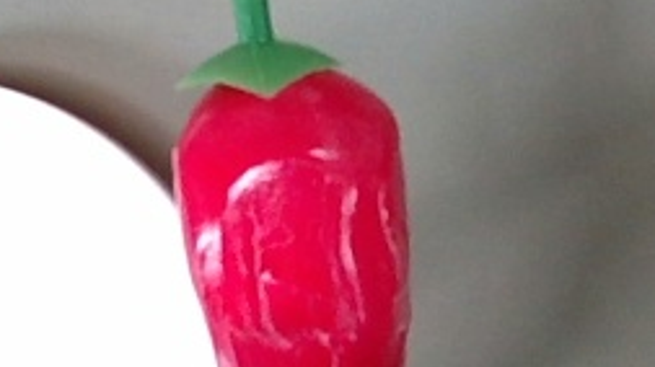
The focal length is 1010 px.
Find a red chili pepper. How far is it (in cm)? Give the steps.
Pixel: (288, 148)
Opposite edges: (204, 305), (405, 283)
Apparent size = sqrt((405 - 204)^2 + (305 - 283)^2) = 202 px
Physical size: about 2.6 cm
Depth = focal length * physical size / apparent size = 1010 * 2.6 / 202 = 13.0 cm
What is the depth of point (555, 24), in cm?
30.5
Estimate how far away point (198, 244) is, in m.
0.128
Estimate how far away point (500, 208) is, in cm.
32.2
